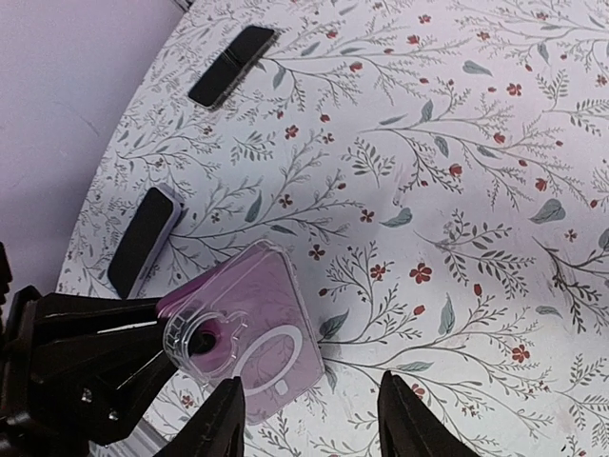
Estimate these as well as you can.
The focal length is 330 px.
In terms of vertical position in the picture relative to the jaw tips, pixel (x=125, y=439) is further down.
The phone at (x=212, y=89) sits 409 millimetres from the gripper's fingertips.
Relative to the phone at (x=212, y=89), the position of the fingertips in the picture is lower.
